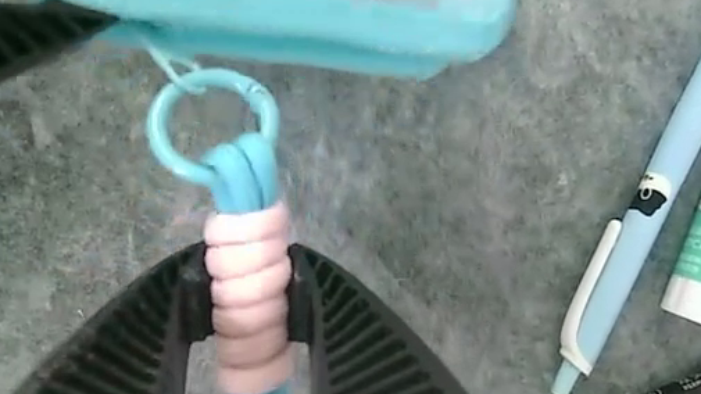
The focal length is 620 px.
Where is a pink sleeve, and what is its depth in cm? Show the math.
Pixel: (249, 297)
Edges: (213, 300), (287, 298)
Size in pixels = √((287 - 213)² + (300 - 298)²) = 74 px
Physical size ≈ 1.5 cm
Distance from the camera = focal length · physical size / size in pixels = 620 · 1.5 / 74 = 12.6 cm
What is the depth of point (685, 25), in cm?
20.5
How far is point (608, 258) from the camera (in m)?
0.202
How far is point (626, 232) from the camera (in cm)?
20.1
